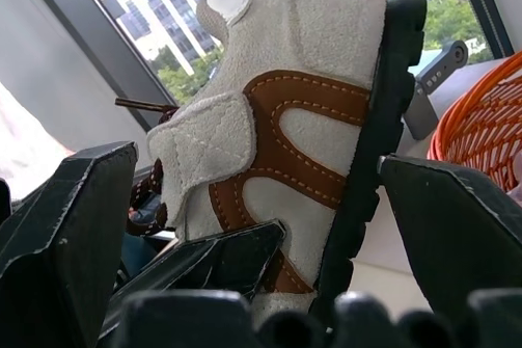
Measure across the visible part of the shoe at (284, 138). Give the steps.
True size ~ 6.0 cm
Endpoints: (186, 105), (376, 170)
Size in pixels = sqrt((376 - 186)**2 + (170 - 105)**2) = 201 px
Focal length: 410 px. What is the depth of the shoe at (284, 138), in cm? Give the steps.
Distance = focal length * true size / size in pixels = 410 * 6.0 / 201 = 12.2 cm
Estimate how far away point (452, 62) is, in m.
0.60
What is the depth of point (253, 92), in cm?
11.9
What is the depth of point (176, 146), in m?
0.13
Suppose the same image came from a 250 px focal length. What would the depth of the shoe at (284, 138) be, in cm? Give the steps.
Distance = focal length * true size / size in pixels = 250 * 6.0 / 201 = 7.5 cm
